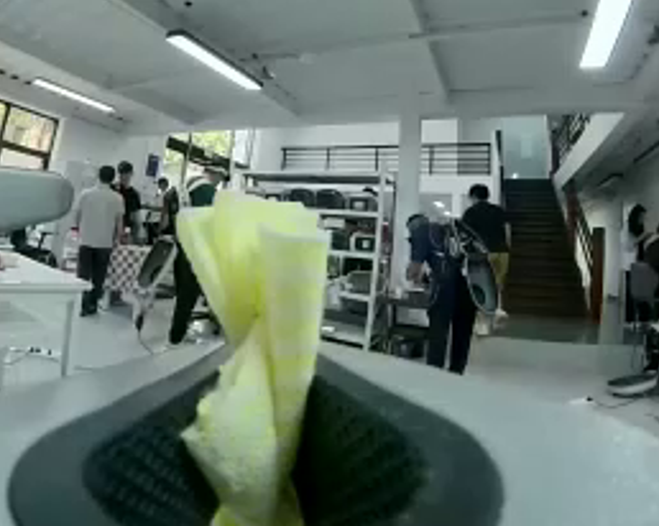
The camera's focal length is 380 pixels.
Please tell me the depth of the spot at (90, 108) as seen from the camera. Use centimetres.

Depth: 455.6cm.

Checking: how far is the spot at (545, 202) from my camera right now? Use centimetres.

About 552.0cm from the camera.

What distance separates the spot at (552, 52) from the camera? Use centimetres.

About 273.9cm.

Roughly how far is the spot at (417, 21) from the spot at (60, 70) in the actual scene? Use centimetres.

My estimate is 375.6cm.

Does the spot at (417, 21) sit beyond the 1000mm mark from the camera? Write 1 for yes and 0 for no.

1

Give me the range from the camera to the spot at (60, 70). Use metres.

3.192m.

